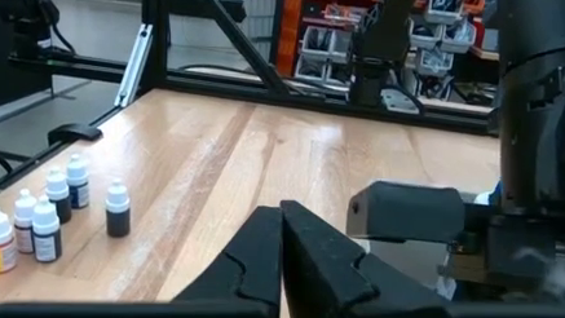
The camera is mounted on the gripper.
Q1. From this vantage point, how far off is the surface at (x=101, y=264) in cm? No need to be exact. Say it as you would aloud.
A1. thirty centimetres

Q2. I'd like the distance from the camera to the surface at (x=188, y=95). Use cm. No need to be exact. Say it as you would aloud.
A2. sixty-nine centimetres

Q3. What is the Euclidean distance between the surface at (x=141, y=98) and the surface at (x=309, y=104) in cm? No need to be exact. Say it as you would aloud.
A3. twenty-seven centimetres

